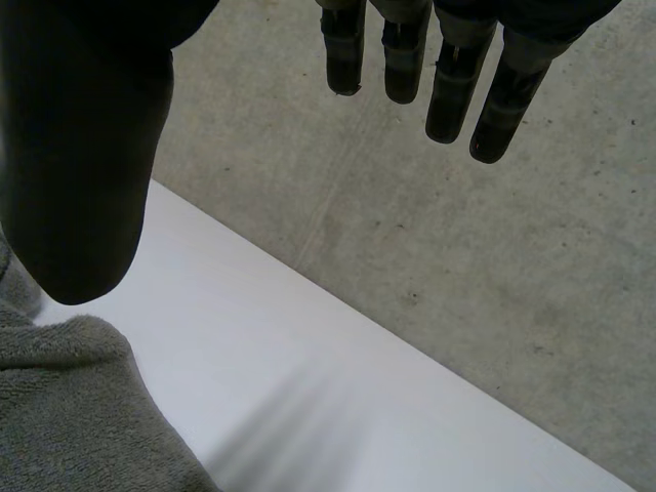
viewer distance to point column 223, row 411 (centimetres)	41
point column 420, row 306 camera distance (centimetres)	67
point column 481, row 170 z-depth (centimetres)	61
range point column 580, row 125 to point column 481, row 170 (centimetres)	14
